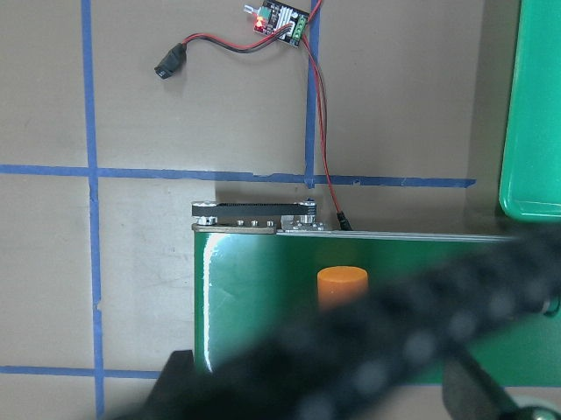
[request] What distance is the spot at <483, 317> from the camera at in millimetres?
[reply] 146
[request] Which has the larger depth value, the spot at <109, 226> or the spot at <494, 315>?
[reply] spot at <109, 226>
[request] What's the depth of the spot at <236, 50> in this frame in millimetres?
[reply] 431
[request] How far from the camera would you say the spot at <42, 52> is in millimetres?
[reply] 432
